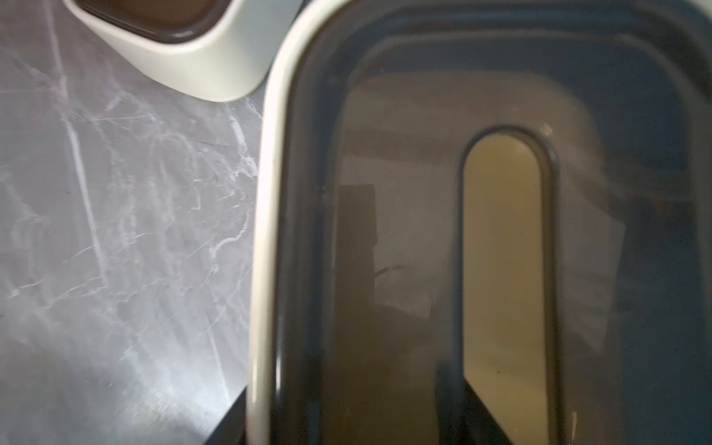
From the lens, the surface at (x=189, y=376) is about 22 cm away.
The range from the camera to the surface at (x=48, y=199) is 24 cm.
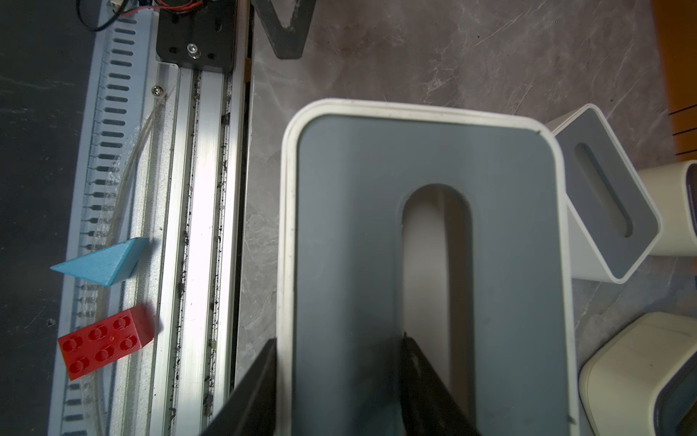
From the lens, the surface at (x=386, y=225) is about 9 cm away.
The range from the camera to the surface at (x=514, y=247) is 10 cm.
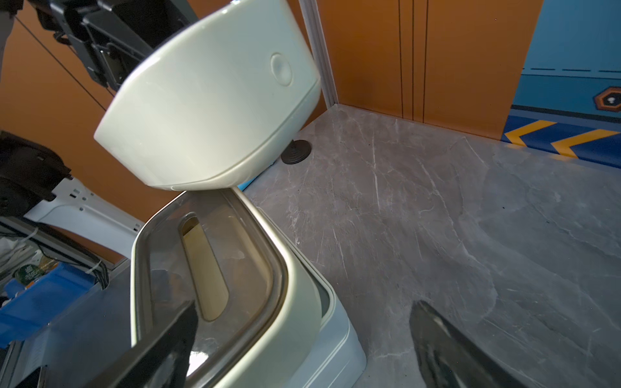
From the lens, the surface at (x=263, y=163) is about 13 cm away.
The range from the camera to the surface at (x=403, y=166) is 59 cm.
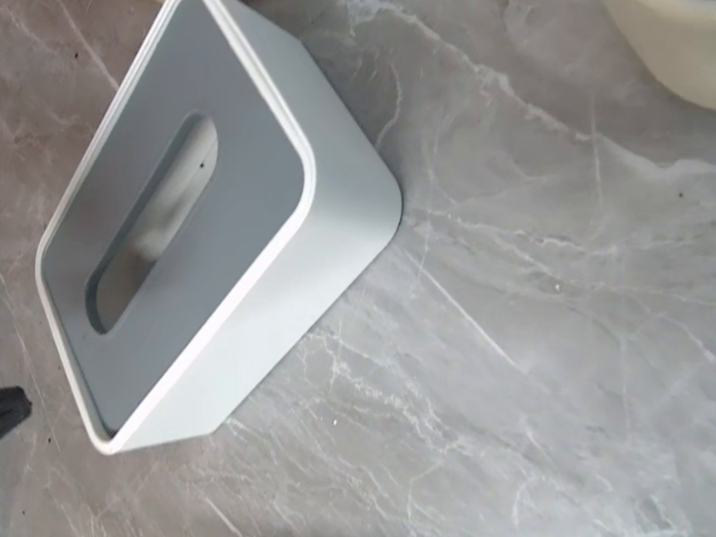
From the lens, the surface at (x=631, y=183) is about 19 cm away.
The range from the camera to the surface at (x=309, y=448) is 26 cm.
